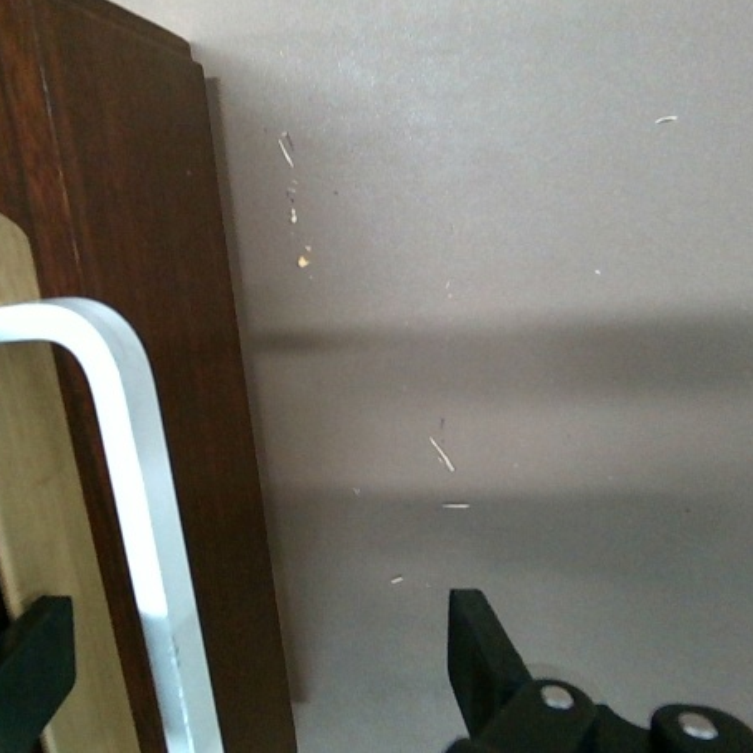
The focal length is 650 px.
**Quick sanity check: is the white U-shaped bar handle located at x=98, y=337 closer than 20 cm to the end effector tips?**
Yes

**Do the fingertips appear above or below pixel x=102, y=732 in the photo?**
Above

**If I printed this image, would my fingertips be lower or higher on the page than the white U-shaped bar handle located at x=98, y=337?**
Lower

